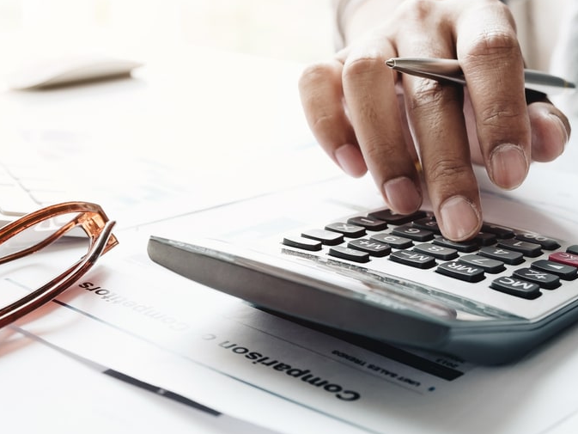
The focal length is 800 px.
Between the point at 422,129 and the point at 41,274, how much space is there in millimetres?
214

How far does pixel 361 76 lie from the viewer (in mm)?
457

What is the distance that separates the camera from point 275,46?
10.2 feet

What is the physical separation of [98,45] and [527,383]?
798mm

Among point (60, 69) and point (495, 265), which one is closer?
point (495, 265)

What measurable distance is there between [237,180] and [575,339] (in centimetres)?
26

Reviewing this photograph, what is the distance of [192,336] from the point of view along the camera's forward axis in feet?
1.02

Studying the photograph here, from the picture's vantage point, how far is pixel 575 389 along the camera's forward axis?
286 mm

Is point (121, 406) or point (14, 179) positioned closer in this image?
point (121, 406)

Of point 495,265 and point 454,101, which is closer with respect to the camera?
point 495,265

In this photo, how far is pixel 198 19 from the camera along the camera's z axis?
3.23 meters

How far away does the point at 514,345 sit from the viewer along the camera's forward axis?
0.96 feet

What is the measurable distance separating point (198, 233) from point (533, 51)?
1789 millimetres

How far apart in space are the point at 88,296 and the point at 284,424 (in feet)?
0.43

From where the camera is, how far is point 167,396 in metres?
0.28

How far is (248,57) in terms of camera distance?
94cm

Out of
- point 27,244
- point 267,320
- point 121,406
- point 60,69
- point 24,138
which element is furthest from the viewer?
point 60,69

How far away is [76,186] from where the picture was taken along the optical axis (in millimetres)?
506

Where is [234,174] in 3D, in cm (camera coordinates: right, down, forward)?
(-4, -3, 54)

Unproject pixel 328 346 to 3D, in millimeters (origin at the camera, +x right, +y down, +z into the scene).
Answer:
(14, 48, 307)

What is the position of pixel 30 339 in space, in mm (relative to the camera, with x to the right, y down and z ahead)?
(-103, 49, 313)

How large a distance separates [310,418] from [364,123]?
0.76 ft

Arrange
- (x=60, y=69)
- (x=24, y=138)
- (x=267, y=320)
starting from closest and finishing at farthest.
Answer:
(x=267, y=320)
(x=24, y=138)
(x=60, y=69)
